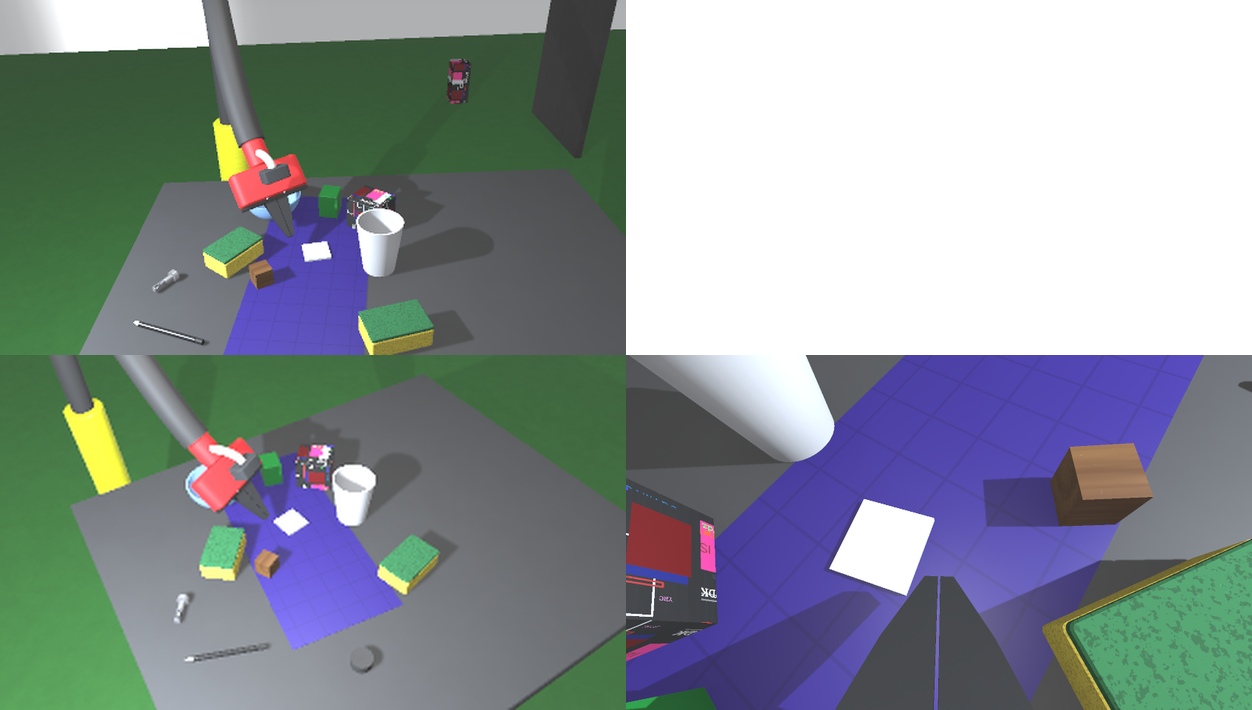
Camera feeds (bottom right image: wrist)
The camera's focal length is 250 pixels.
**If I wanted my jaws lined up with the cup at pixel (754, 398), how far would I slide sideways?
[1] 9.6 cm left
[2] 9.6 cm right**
1

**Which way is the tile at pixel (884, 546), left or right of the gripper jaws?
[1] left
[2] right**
1

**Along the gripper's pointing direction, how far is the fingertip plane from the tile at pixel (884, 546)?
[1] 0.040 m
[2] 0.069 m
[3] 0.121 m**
1

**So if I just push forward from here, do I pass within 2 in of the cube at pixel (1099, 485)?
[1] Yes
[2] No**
2

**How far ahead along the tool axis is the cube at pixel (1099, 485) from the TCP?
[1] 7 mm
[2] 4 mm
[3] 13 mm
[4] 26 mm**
4

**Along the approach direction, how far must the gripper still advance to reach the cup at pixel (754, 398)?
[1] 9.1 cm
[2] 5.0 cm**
2

